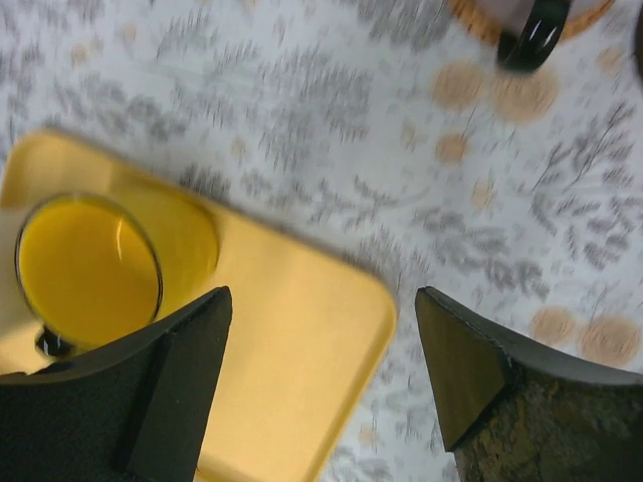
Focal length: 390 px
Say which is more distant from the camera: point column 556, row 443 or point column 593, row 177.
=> It's point column 593, row 177.
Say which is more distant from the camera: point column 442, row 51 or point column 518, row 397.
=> It's point column 442, row 51.
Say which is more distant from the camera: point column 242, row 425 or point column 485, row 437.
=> It's point column 242, row 425.
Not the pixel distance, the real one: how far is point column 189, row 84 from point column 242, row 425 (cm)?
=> It comes to 26.3 cm.
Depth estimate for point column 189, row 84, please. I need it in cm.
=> 27.1 cm from the camera.
